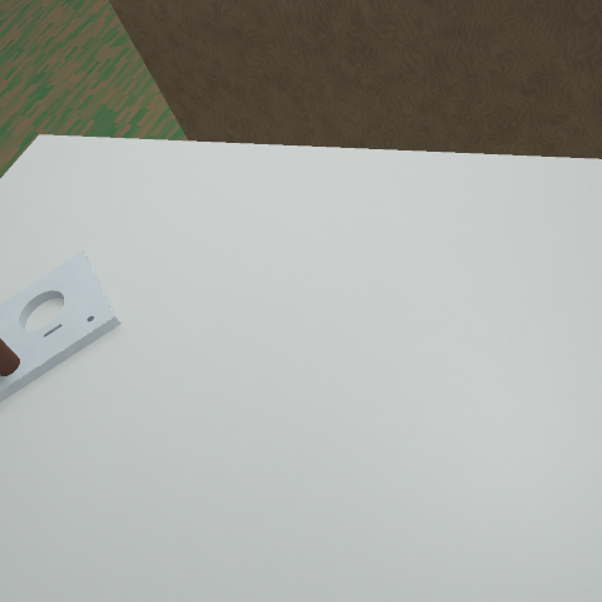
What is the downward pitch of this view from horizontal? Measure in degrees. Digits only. 43
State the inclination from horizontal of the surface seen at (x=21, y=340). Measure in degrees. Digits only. 0
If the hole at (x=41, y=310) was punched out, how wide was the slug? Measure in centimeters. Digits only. 5.1
